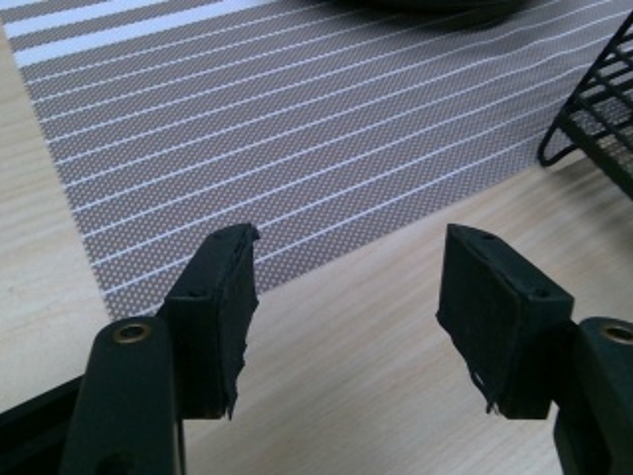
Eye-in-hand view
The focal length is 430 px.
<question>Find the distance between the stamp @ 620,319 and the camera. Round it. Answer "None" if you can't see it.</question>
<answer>None</answer>
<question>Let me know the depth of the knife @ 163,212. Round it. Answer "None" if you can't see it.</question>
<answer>None</answer>
<question>Give a pixel on the placemat, and its distance along the optical axis in millimeters. Answer "None" if you can't see it.</question>
<answer>291,109, 199 mm</answer>
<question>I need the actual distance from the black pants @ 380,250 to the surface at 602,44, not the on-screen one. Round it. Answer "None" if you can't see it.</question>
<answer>None</answer>
<question>How far is the surface at 222,72 from me, looking through this camera? Roughly is fine.</question>
<answer>I'd estimate 207 mm.</answer>
